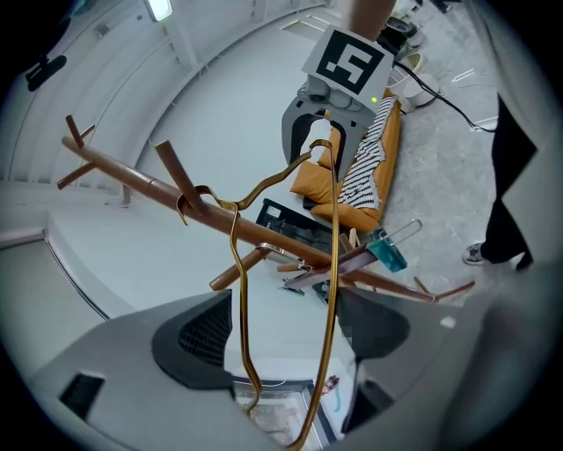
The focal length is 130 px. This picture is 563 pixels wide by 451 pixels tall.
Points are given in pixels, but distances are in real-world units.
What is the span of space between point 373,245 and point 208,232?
4.950ft

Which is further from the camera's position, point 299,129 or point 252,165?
point 252,165

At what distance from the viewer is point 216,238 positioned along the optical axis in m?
1.348

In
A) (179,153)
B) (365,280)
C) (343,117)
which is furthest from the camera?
(179,153)

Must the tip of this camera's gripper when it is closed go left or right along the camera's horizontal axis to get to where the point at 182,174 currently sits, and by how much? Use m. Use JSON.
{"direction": "left", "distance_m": 0.122}

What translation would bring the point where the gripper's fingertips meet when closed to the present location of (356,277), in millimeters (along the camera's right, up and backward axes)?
(138, -52, -125)

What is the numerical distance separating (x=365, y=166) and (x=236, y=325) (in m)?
1.515

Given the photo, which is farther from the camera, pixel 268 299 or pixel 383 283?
pixel 268 299

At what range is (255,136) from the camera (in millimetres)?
1319

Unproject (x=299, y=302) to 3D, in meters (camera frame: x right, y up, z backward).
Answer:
(0.143, -0.693, -1.084)

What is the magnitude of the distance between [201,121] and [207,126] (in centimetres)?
11.6

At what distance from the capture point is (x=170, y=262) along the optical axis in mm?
765

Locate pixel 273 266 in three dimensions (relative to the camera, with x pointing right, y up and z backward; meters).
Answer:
(-0.113, -0.456, -1.416)

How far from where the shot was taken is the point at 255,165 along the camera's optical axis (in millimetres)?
1352

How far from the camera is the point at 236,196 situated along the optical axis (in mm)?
1348

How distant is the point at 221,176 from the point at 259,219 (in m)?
0.710

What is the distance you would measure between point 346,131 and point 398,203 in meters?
1.266

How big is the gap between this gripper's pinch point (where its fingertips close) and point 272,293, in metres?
1.086

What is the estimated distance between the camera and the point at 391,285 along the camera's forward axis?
0.266m

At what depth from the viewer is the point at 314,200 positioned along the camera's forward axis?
1.395 meters

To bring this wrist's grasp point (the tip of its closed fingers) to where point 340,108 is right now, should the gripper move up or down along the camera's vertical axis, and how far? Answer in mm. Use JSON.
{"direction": "up", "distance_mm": 197}

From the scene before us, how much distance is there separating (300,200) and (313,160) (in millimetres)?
482

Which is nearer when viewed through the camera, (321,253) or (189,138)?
(321,253)

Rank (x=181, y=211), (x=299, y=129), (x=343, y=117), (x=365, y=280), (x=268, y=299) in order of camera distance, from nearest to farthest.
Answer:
(x=343, y=117) → (x=181, y=211) → (x=299, y=129) → (x=365, y=280) → (x=268, y=299)

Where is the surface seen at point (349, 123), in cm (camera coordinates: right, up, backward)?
(8.5, 13.0, -13.6)

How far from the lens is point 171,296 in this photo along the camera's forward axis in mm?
525

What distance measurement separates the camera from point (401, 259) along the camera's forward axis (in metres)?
0.115
